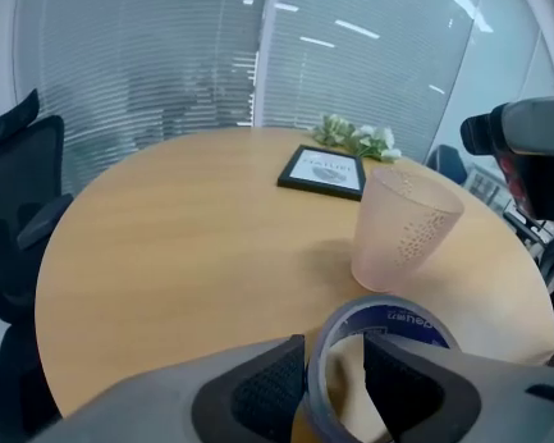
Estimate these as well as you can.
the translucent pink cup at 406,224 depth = 10.2 cm
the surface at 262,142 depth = 53.7 cm
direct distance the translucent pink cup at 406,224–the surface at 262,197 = 20.9 cm
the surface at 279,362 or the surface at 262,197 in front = The surface at 279,362
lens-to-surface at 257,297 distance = 15.0 cm
